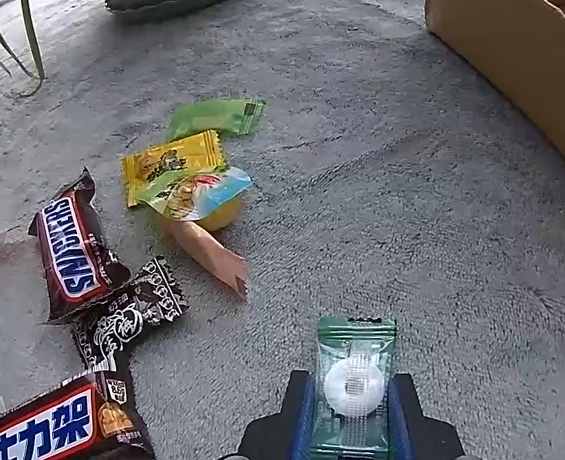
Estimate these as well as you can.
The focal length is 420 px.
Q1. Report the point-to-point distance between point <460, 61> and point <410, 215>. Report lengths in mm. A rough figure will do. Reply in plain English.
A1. Between point <460, 61> and point <410, 215>, the distance is 106 millimetres.

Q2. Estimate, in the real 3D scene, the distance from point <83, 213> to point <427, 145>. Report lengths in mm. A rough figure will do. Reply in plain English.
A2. The 3D distance between point <83, 213> and point <427, 145> comes to 148 millimetres.

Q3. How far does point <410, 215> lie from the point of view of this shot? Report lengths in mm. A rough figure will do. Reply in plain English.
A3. The camera depth at point <410, 215> is 153 millimetres.

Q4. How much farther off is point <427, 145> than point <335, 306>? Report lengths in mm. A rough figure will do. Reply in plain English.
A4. Point <427, 145> is farther from the camera than point <335, 306> by 31 millimetres.

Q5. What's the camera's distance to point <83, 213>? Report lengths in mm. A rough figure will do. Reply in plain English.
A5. Point <83, 213> appears at a camera distance of 167 millimetres.

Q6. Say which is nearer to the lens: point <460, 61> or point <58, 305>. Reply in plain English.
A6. Out of point <460, 61> and point <58, 305>, closest to the camera is point <58, 305>.

